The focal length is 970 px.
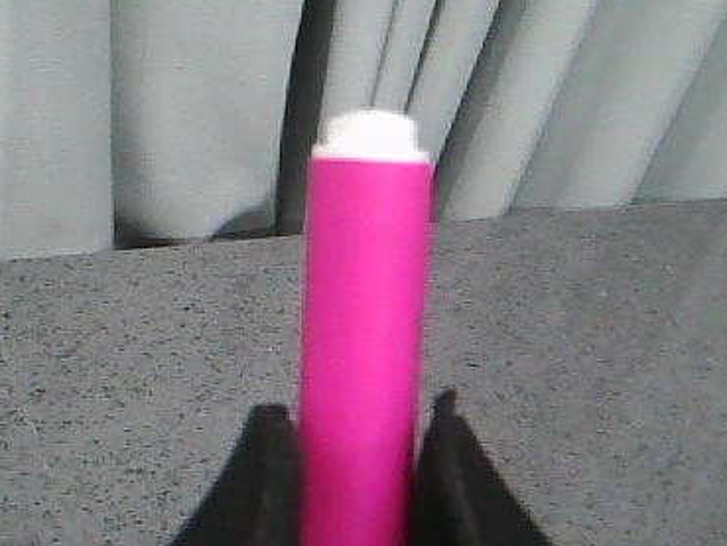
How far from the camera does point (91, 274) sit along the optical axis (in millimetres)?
428

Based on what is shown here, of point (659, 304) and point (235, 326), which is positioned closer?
point (235, 326)

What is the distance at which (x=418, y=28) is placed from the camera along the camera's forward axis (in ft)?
1.575

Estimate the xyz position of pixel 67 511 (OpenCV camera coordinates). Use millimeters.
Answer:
(-98, 78, 329)

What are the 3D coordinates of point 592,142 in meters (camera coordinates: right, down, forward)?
(0.146, -0.083, 0.615)

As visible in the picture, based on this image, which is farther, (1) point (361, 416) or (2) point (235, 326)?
(2) point (235, 326)

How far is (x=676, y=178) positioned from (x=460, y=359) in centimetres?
30.3

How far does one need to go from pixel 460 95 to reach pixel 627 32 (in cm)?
11.5

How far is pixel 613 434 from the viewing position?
44.5cm

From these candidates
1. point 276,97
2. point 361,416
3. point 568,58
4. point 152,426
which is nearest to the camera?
point 361,416

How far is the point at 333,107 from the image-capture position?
49.1 centimetres

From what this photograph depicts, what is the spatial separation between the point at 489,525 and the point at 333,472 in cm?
2.0

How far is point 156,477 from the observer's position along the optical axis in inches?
13.81

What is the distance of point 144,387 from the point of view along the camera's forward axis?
1.259 ft

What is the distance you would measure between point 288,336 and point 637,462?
0.535 ft

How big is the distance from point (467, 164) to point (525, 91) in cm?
5.6

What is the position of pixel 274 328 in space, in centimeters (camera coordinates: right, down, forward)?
(-4.0, 2.4, 43.5)

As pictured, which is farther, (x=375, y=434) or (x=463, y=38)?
(x=463, y=38)

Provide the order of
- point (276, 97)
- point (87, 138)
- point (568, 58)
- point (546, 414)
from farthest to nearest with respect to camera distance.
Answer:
point (568, 58) > point (276, 97) > point (546, 414) > point (87, 138)

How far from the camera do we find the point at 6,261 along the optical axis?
0.418m

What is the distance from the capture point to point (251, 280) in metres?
0.457

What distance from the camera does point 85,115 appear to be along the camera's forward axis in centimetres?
39.9

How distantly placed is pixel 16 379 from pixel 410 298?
0.981ft
